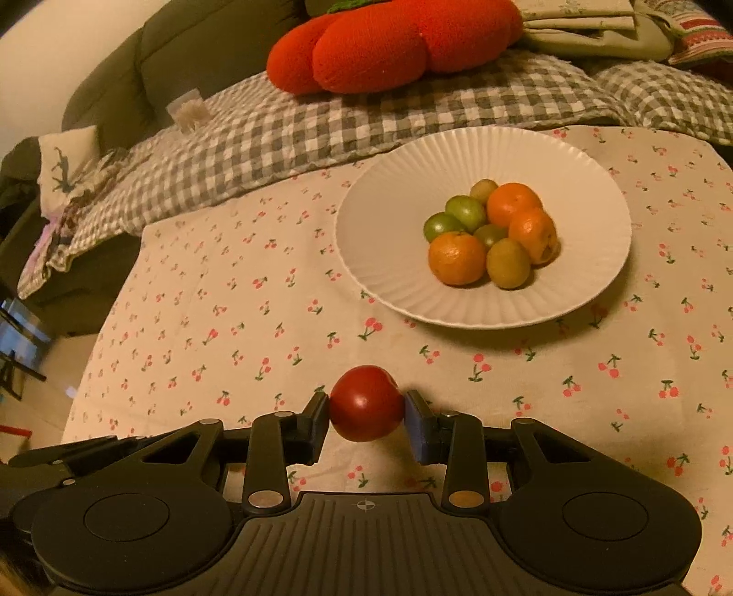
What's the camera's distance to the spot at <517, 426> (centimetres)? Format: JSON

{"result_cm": 8.5}

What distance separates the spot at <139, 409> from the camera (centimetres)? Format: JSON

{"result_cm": 26.3}

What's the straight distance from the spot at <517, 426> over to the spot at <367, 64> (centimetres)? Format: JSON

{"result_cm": 35.6}

